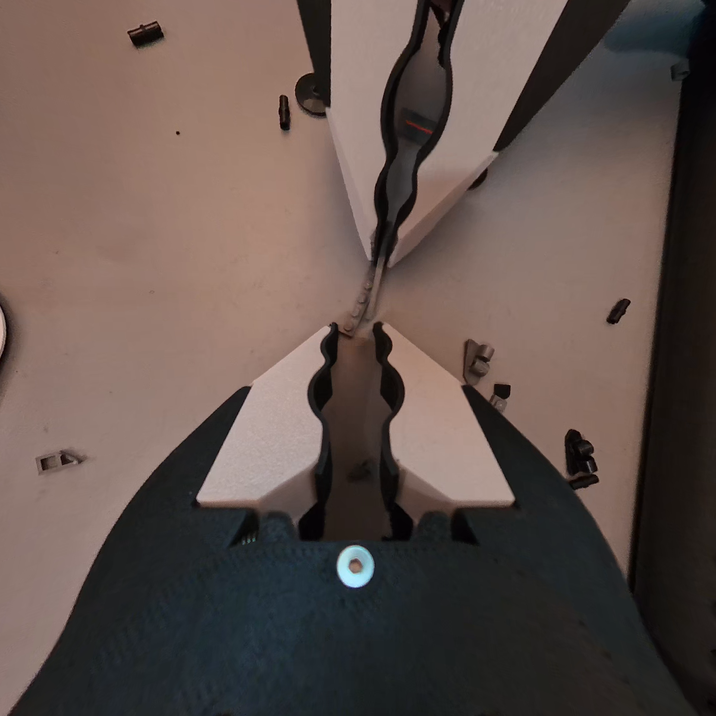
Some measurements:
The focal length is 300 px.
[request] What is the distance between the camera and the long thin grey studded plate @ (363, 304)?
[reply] Roughly 15.7 cm.
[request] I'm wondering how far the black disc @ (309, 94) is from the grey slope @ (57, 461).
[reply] About 21.6 cm, straight-line.
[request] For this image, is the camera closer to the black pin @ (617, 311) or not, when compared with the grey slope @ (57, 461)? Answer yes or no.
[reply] No
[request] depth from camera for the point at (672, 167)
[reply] Roughly 19.4 cm from the viewpoint.
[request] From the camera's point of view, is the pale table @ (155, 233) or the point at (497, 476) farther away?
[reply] It would be the pale table @ (155, 233).
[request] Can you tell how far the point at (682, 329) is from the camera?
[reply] That's 17.0 cm.
